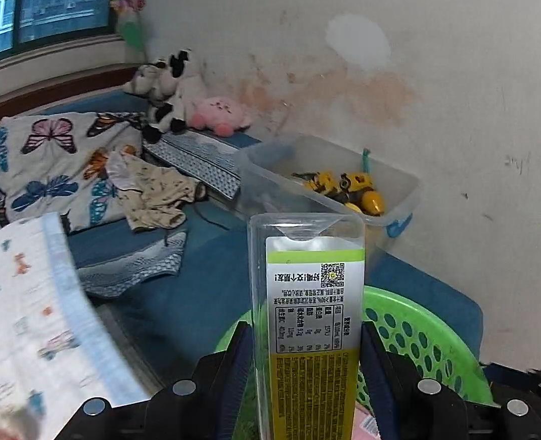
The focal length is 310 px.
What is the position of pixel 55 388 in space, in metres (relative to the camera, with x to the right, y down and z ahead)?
(-0.202, 0.143, 0.200)

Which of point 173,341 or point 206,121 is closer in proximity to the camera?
point 173,341

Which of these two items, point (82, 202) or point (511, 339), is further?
point (82, 202)

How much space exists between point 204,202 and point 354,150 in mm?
529

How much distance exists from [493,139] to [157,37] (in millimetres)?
1522

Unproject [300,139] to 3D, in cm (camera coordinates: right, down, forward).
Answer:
(9.6, -26.4, 99.4)

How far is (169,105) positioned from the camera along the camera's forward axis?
113.0cm

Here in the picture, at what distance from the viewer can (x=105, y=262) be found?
77.6cm

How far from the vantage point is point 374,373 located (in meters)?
0.090

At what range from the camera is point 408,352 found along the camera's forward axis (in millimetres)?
322

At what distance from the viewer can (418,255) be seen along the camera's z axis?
33.60 inches

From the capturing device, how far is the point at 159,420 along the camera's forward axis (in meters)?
0.061

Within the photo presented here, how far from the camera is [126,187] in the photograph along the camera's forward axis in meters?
0.957

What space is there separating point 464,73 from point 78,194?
3.891 ft

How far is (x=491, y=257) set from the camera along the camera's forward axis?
0.692 metres

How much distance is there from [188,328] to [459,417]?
2.113 ft

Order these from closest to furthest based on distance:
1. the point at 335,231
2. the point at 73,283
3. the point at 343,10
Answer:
the point at 335,231, the point at 73,283, the point at 343,10

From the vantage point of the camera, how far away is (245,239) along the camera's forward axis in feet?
2.955

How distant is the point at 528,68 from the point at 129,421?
2.848 feet

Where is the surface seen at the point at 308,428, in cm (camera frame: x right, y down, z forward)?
(1.4, 8.5, 10.5)

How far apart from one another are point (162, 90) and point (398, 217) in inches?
40.34

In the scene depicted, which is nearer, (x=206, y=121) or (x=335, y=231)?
(x=335, y=231)

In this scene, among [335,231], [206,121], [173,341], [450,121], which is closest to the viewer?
[335,231]
